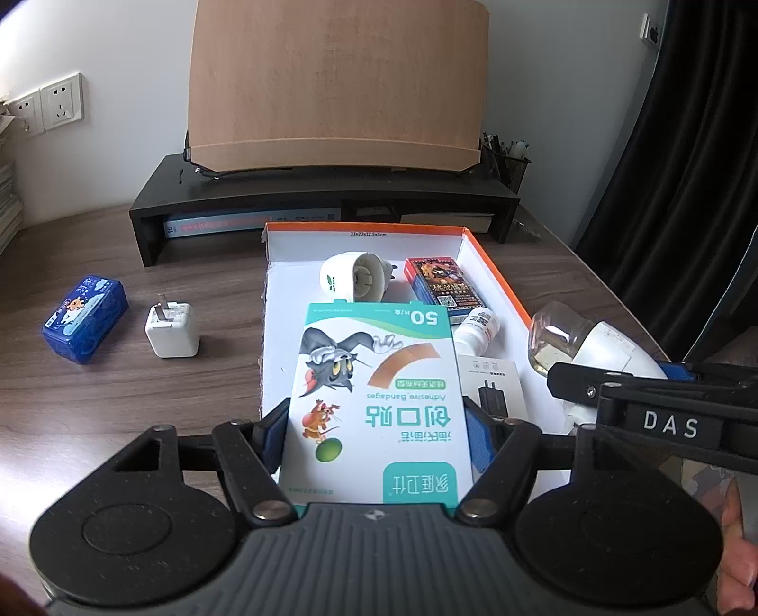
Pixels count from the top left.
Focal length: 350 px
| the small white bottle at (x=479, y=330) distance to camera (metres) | 0.295 |
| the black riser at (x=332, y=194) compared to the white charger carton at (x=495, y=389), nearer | white charger carton |
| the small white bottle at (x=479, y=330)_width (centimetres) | 3.0 |
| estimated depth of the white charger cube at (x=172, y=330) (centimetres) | 24.5 |
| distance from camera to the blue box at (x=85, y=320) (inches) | 9.4 |
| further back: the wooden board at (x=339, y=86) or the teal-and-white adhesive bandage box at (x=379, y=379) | wooden board |
